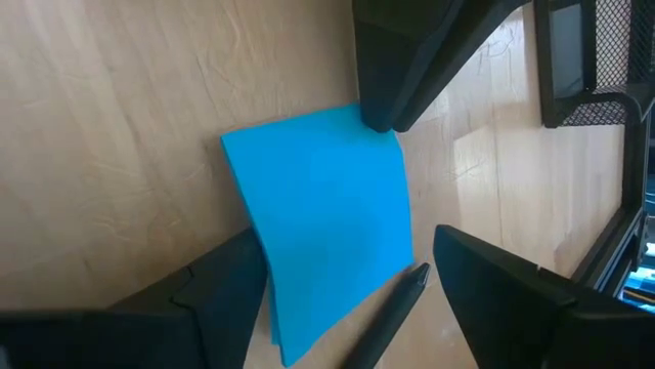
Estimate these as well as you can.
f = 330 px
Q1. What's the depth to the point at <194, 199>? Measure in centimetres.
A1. 9.4cm

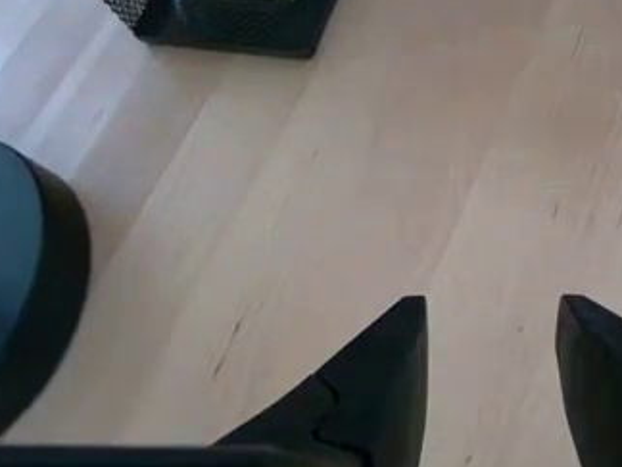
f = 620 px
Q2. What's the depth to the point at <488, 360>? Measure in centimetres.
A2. 20.9cm

